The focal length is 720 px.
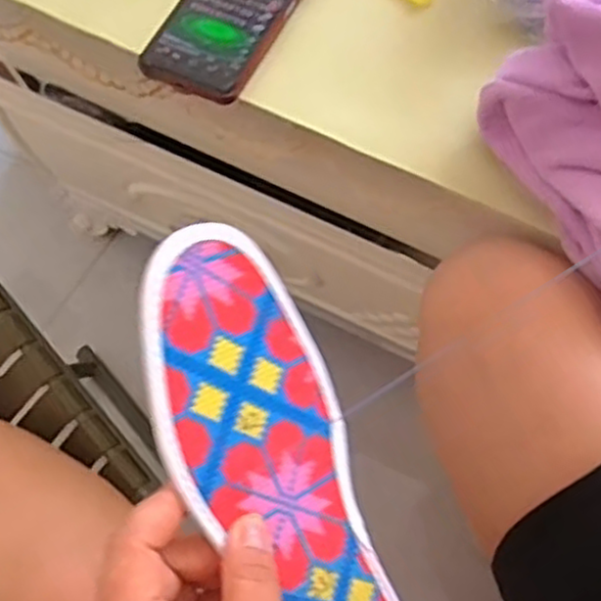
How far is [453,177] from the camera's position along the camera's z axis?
481mm

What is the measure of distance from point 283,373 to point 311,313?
0.529 metres

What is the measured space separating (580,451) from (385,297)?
1.128 ft

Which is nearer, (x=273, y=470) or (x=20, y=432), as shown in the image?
(x=273, y=470)

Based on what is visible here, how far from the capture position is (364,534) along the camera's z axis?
0.329 m

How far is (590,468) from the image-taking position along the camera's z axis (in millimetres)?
395

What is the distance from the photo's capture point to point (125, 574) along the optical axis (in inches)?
10.43

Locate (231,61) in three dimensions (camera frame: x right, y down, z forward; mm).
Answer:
(-43, -165, 538)

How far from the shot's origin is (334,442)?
1.100ft

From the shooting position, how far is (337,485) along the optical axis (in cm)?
33.0

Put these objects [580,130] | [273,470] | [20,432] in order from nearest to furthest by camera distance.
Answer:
[273,470], [580,130], [20,432]

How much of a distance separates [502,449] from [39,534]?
37.6 cm

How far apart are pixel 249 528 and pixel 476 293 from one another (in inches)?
9.16

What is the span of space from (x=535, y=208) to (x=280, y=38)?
228 millimetres

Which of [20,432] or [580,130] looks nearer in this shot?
[580,130]

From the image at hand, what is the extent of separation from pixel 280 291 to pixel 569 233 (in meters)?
0.209

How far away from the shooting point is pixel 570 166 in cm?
43.4

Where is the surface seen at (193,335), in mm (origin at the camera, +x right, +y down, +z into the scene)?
(-41, 16, 305)

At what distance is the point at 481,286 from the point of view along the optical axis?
0.457 metres

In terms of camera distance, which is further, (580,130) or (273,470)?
(580,130)

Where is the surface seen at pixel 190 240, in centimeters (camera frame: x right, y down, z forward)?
(-4.3, -2.3, 31.3)

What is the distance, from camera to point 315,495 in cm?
32.3

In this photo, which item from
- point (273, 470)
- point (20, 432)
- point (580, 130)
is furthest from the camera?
point (20, 432)
